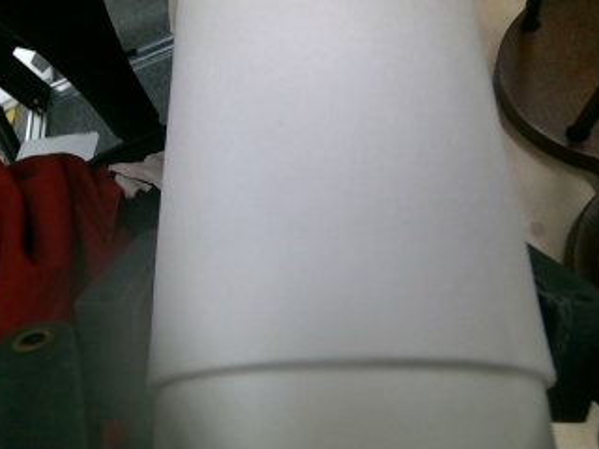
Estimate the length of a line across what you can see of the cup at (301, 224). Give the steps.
Physical size ≈ 6.1 cm
Endpoints: (160, 224), (523, 224)
Size in the image = 523 − 160 = 363 px
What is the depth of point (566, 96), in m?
0.18
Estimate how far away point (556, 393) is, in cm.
7.0
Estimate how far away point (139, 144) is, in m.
0.45
